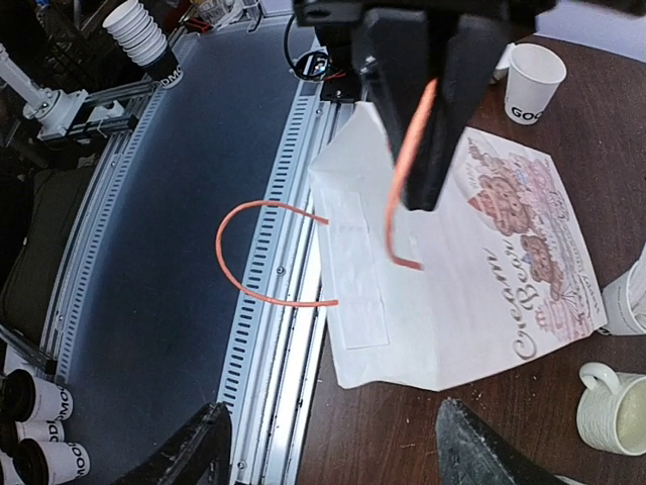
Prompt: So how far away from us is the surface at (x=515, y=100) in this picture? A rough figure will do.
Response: ~0.43 meters

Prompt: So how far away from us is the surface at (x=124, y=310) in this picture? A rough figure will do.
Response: ~0.49 meters

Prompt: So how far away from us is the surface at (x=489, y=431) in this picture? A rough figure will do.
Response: ~0.07 meters

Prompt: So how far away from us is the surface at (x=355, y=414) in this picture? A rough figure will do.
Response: ~0.38 meters

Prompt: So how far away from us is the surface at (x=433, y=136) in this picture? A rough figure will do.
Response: ~0.12 meters

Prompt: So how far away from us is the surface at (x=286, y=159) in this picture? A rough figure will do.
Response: ~0.53 meters

